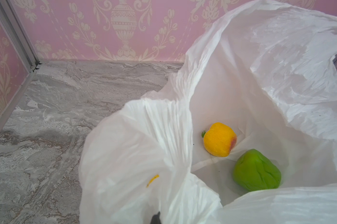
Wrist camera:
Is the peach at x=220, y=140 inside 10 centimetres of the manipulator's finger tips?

no

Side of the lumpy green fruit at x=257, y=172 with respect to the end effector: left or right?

right

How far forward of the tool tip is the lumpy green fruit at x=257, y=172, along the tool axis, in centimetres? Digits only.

15

